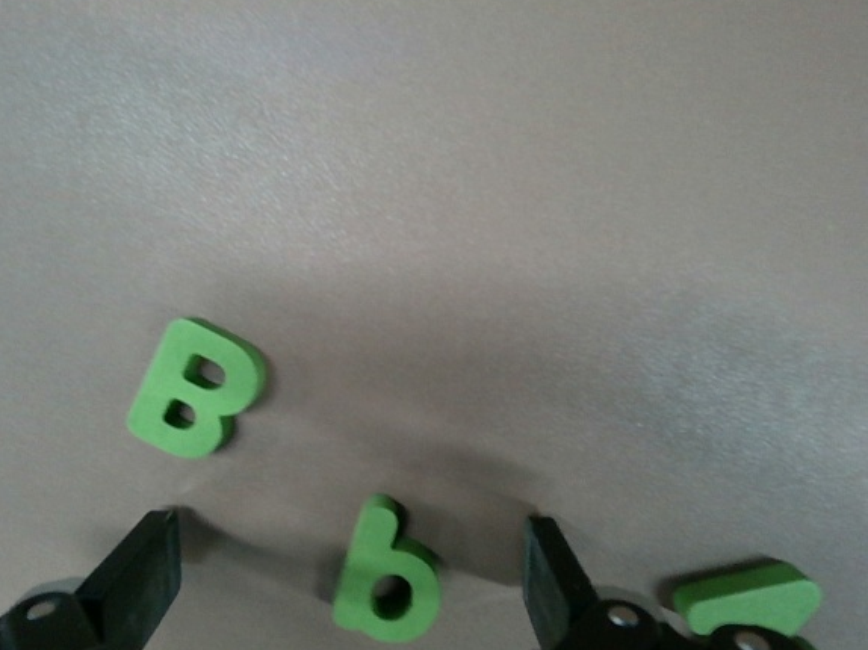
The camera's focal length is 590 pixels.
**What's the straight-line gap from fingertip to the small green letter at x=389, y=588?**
Roughly 0.8 inches

